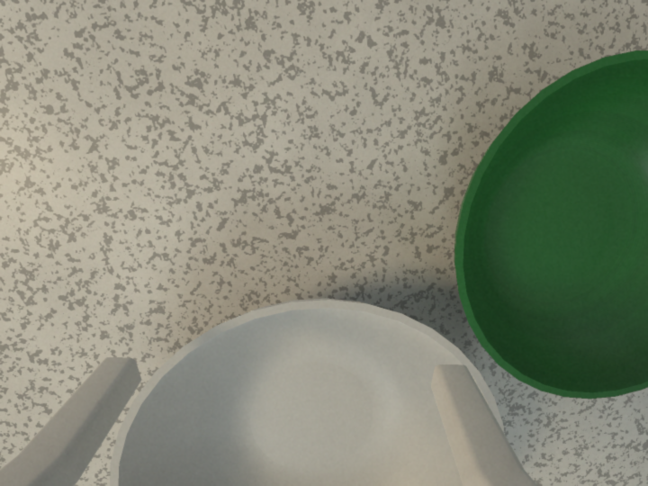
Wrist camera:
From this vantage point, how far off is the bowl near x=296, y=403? It's 168 mm away.
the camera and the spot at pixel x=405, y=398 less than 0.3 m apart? yes
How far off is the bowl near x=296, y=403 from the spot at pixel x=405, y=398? 55 mm or so.
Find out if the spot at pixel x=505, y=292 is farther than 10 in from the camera no
